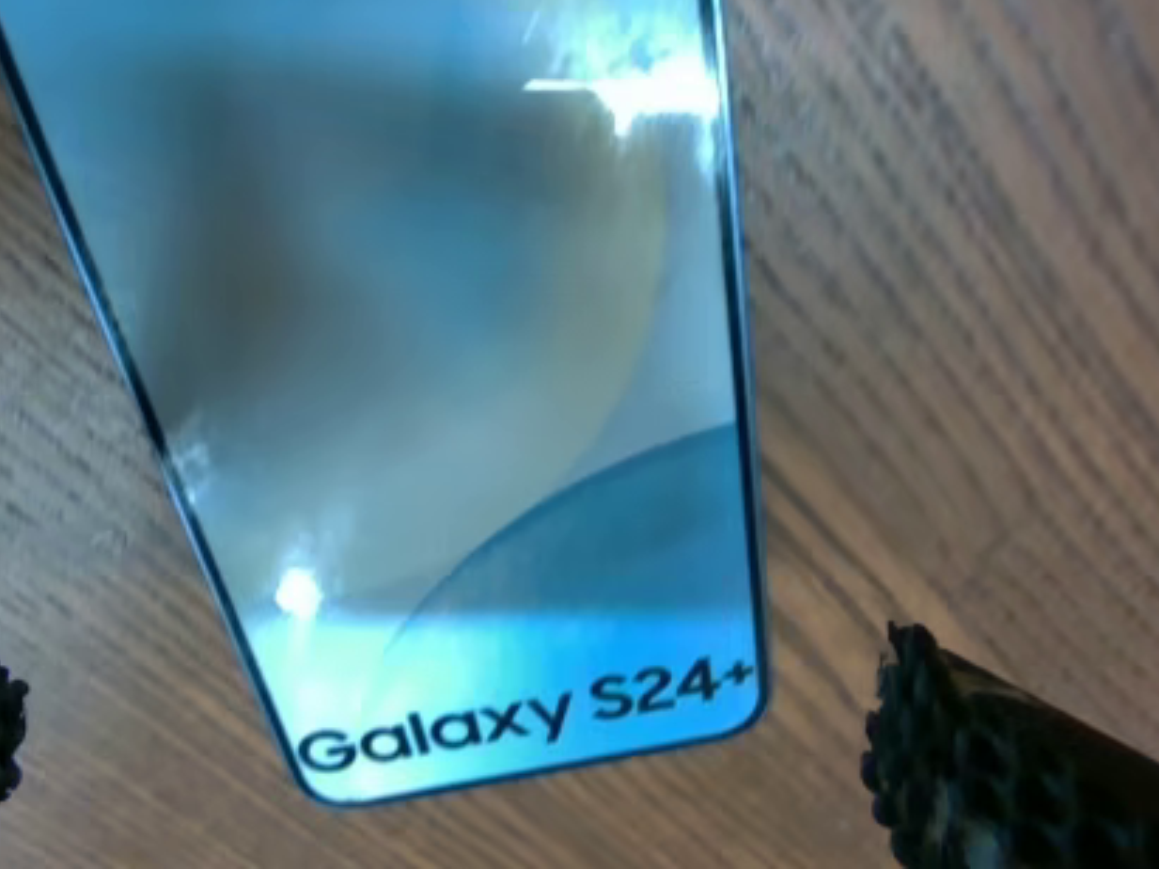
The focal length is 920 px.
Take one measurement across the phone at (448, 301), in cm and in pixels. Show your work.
Physical size ≈ 8.1 cm
Edges: (104, 332), (742, 276)
Apparent size = √((742 - 104)² + (332 - 276)²) = 640 px
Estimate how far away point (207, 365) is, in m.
0.115
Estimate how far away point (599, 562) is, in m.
0.130
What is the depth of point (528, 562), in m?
0.129
